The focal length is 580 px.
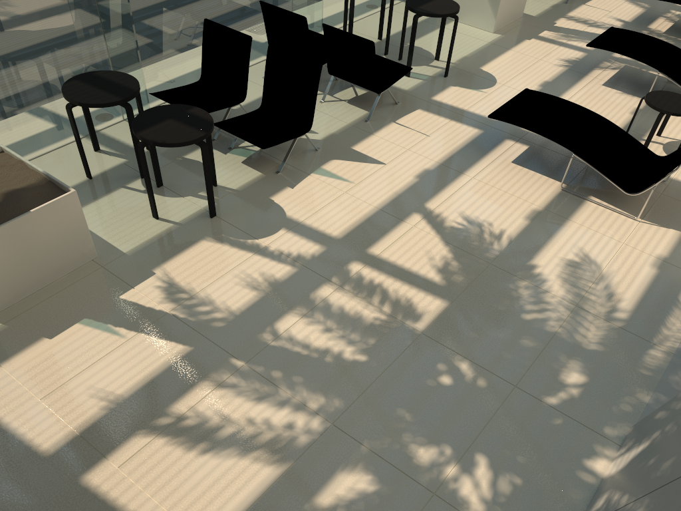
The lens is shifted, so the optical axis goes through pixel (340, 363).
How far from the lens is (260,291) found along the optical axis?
4.77 meters

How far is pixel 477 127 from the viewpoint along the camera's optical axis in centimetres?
681

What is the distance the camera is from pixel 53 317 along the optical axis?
4449 millimetres

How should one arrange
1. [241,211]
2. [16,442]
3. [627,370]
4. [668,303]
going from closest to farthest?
[16,442] < [627,370] < [668,303] < [241,211]

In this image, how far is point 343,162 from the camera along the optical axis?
6.14 metres

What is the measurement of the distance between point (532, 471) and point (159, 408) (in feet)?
8.29

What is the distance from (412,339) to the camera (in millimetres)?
4516

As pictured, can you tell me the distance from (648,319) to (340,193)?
3028 millimetres

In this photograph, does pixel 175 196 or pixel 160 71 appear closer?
pixel 175 196

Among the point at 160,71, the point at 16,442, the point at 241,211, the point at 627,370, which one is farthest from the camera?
the point at 160,71

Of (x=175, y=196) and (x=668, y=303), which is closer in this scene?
(x=668, y=303)

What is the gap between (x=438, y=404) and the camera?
4107mm

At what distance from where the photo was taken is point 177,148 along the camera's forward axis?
6.13 metres

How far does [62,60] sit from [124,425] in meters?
3.95

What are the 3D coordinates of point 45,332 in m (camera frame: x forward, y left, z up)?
(4.34, 2.21, 0.23)

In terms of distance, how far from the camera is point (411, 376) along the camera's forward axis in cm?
427

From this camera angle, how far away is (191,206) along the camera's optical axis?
5476 millimetres

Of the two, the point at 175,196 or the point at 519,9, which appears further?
the point at 519,9

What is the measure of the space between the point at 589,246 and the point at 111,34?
5070 mm

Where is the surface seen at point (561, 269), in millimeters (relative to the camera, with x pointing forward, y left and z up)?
(5181, -1976, 842)

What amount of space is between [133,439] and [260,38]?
593 cm

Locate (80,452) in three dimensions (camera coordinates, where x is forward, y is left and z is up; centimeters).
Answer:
(370, 166, -57)

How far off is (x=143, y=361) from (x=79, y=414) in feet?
1.90
